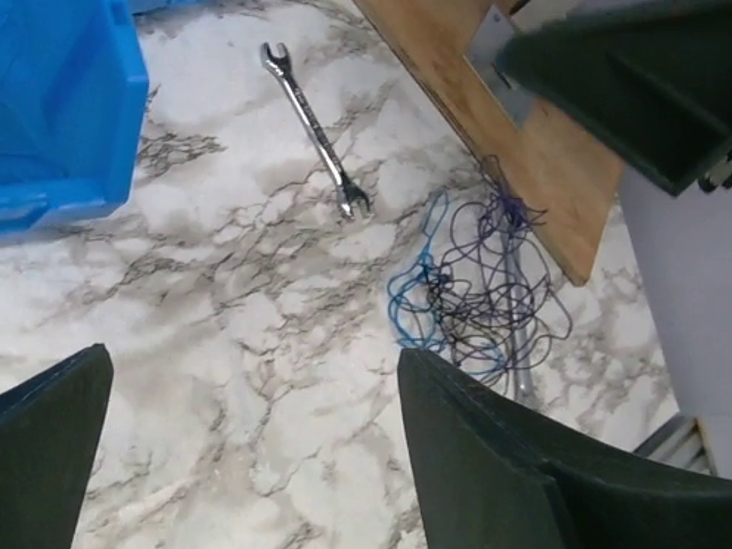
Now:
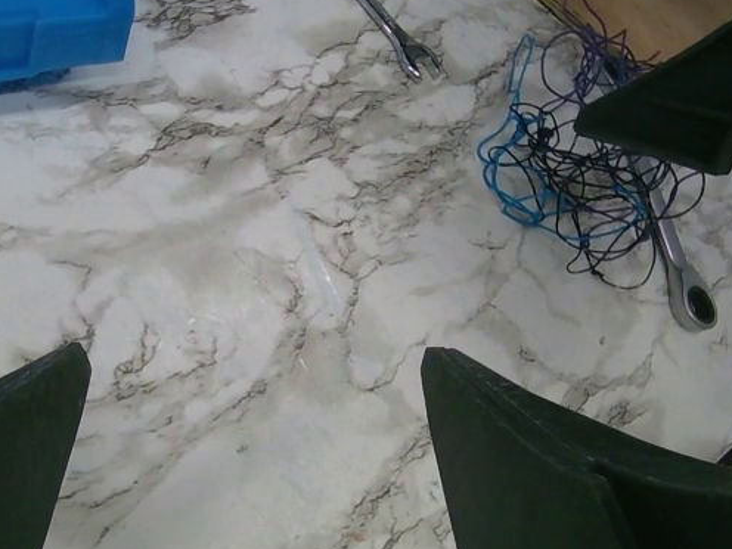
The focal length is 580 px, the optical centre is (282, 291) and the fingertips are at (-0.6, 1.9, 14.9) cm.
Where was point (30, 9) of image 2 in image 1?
[44, 191]
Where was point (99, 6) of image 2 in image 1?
[100, 196]
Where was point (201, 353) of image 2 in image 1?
[138, 465]
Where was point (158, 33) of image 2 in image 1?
[138, 170]
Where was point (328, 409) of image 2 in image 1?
[231, 511]
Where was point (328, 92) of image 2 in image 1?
[274, 230]
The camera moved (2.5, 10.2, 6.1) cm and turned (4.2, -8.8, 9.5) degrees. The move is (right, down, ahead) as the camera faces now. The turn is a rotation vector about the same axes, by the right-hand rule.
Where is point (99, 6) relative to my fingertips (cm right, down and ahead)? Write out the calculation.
Same point in image 1: (100, 196)
Lens distortion: small
Corrected for the turn = (100, 196) rotated by (-4.2, 8.8, -9.5) degrees = (186, 264)
Parallax in y = 264 - 6 = 258 px
Pixels from centre = 264 - 291 = -27 px
Depth = (focal length · move down - pixels from centre · move ahead) / parallax = (580 · 10.2 - (-27) · 6.1) / 258 = (5916 - (-164.7)) / 258 = 6080.7 / 258 = 23.6 cm
Right of the camera = (x - centre x) · depth / focal length = (99 - 282) · 23.6 / 580 = -7.4 cm
Down from the camera = (y - centre y) · depth / focal length = (6 - 291) · 23.6 / 580 = -11.6 cm
Offset = (right, down, depth) - fingertips = (-7.4, -11.6, 23.6) - (-0.6, 1.9, 14.9) = (-6.8, -13.5, 8.7) cm
Would closing now pinch that exact spot? no
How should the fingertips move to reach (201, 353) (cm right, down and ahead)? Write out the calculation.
Same point in image 1: (138, 465)
Lens distortion: small
Corrected for the turn = (138, 465) rotated by (-4.2, 8.8, -9.5) degrees = (261, 522)
Parallax in y = 522 - 353 = 169 px
Pixels from centre = 522 - 291 = 231 px
Depth = (focal length · move down - pixels from centre · move ahead) / parallax = (580 · 10.2 - 231 · 6.1) / 169 = (5916 - 1409.1) / 169 = 4506.9 / 169 = 26.7 cm
Right of the camera = (x - centre x) · depth / focal length = (201 - 282) · 26.7 / 580 = -3.7 cm
Down from the camera = (y - centre y) · depth / focal length = (353 - 291) · 26.7 / 580 = 2.9 cm
Offset = (right, down, depth) - fingertips = (-3.7, 2.9, 26.7) - (-0.6, 1.9, 14.9) = (-3.1, 1.0, 11.8) cm
Would closing now pinch that exact spot? no
